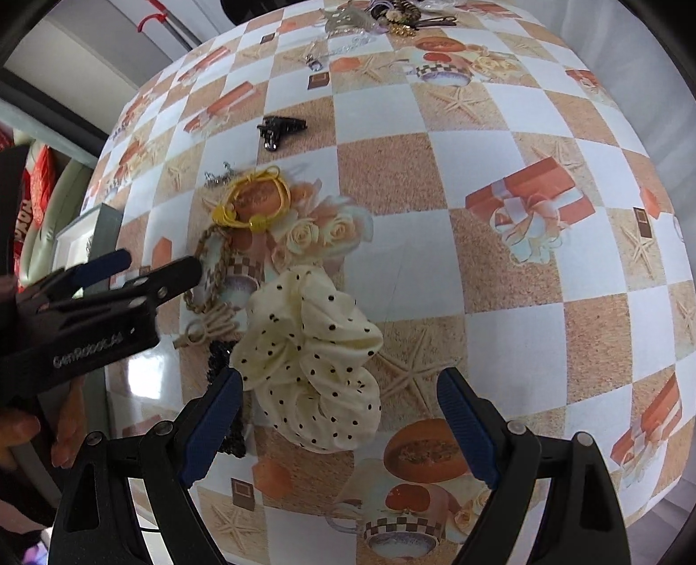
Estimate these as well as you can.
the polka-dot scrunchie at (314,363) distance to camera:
11.8 cm
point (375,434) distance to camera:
13.7 cm
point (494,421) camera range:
7.0 cm
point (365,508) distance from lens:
12.6 cm
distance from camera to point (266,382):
13.0 cm
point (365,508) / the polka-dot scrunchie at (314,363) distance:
10.5 cm
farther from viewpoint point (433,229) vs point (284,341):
point (433,229)
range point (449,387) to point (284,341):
7.6 cm
